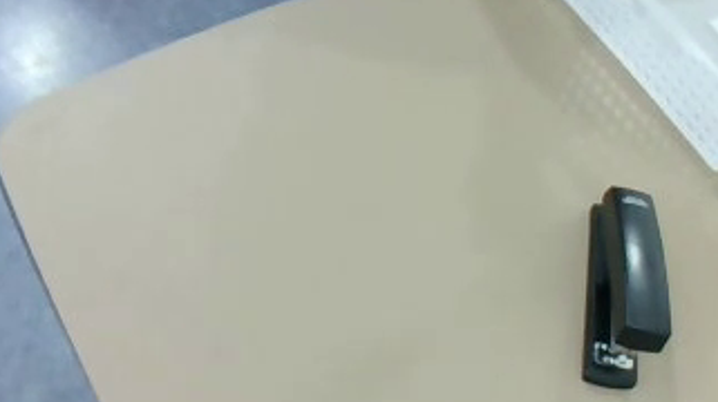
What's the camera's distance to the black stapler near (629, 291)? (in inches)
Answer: Roughly 16.7in.
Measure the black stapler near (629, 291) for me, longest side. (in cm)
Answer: Roughly 11.8cm.
